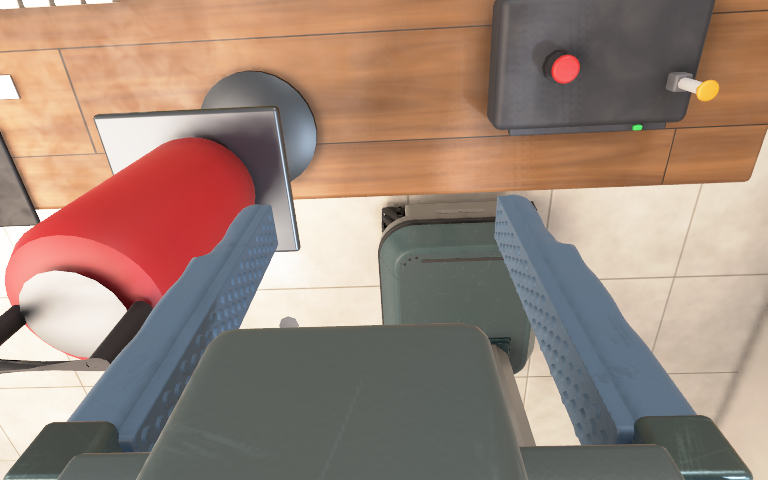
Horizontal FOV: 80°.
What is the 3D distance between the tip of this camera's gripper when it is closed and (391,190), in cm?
46.2

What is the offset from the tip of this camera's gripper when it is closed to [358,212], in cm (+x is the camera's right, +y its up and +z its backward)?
(-8.2, 8.1, -130.1)

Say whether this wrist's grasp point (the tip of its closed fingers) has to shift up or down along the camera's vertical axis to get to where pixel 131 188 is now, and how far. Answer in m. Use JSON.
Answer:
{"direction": "up", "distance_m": 0.025}

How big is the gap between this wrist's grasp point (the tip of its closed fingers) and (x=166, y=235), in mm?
164

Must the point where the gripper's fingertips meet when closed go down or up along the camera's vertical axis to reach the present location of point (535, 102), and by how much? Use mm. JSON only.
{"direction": "up", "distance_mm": 148}

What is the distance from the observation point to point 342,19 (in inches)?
20.77

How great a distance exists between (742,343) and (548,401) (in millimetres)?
732

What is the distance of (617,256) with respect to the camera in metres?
1.526

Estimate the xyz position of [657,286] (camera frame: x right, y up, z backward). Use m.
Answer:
(0.947, -0.161, -1.579)

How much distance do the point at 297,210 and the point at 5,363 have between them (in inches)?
49.88

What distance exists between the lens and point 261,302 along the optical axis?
1647mm

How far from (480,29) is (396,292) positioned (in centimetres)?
87.1

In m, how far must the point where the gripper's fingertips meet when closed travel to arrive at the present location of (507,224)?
0.045

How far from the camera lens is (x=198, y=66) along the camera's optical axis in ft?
1.822

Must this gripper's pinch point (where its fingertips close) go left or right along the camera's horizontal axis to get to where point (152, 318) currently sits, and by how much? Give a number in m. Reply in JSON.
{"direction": "left", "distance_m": 0.055}

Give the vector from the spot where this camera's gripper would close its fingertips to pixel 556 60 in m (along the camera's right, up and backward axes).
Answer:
(0.177, 0.177, -0.300)

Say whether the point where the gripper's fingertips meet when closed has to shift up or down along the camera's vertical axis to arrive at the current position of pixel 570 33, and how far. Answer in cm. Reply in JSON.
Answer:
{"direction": "up", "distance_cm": 21.0}

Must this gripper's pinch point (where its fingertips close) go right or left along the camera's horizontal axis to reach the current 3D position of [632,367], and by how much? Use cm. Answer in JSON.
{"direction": "right", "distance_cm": 4.6}

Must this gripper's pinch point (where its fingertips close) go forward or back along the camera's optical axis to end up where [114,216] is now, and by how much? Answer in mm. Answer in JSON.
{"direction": "forward", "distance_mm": 87}

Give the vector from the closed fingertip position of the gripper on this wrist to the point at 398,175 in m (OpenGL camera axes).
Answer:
(0.019, 0.080, -0.448)
